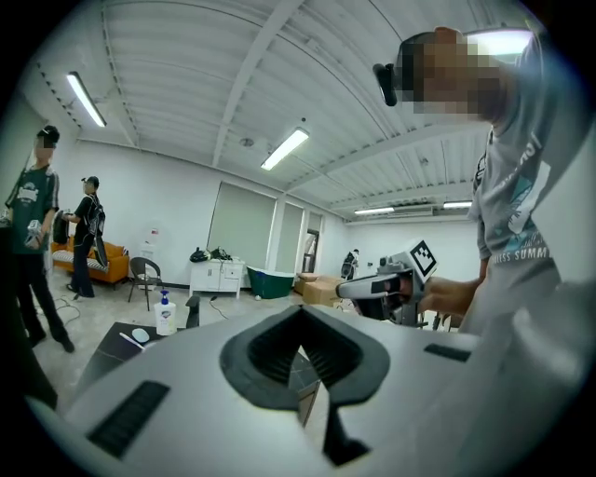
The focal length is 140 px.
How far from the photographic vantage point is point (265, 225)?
3.54 m

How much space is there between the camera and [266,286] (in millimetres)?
2762

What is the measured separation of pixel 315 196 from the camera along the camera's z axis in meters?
3.99

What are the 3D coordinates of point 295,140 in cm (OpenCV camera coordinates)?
(-2.5, -119.1, 150.7)

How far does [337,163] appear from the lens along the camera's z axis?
2.24m

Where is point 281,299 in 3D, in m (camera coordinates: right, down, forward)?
(-0.356, 1.374, 2.953)

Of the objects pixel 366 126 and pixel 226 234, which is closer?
pixel 366 126

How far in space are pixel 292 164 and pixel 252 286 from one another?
2663 millimetres

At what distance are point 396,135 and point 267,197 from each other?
9.903 ft

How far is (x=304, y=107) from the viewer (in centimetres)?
129.7

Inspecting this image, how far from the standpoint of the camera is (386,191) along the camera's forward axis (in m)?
2.94

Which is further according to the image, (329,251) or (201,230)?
(329,251)

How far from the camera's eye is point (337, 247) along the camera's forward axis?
5022 mm

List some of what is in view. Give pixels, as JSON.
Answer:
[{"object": "pump bottle", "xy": [166, 315]}]

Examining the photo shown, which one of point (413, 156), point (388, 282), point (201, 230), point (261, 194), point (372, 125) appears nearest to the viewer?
point (388, 282)

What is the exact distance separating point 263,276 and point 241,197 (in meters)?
1.89

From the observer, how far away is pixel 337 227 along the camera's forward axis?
5.01 metres

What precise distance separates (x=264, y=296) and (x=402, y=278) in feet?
9.66
